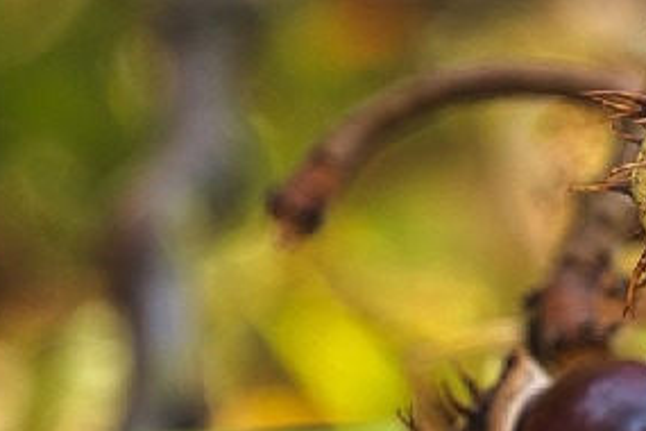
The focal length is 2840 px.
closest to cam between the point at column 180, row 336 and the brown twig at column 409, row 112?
the brown twig at column 409, row 112

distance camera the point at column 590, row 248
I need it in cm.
33.7 centimeters

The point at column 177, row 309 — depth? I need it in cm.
45.7 centimeters

